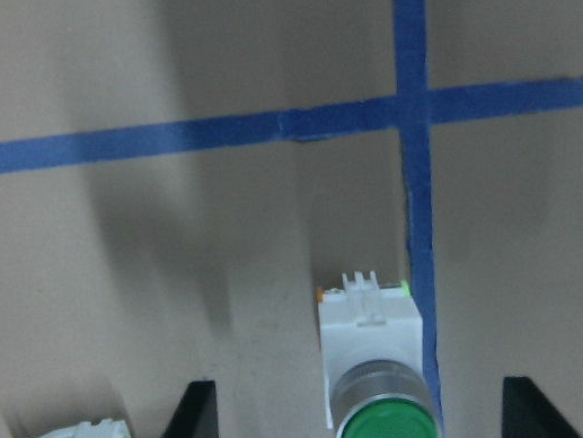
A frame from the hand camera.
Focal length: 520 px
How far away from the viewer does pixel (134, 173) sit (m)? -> 0.170 metres
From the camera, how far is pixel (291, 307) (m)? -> 0.187 metres
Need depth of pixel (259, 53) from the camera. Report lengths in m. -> 0.157 metres
